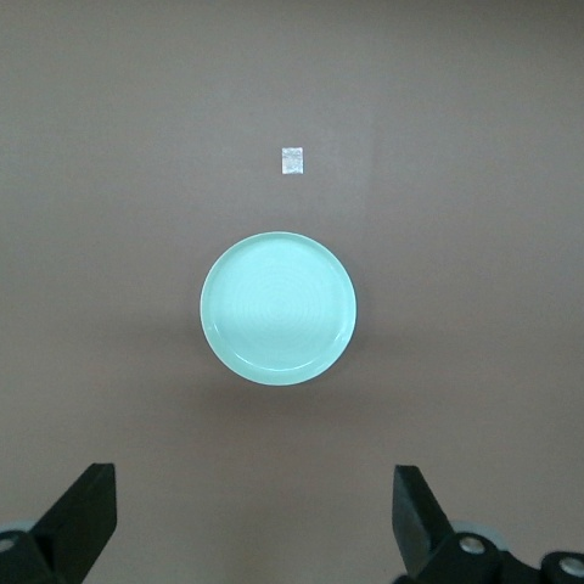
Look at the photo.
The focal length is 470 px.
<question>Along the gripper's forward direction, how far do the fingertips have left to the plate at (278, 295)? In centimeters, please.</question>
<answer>41.3</answer>
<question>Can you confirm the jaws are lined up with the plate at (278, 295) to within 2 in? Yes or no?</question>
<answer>yes</answer>
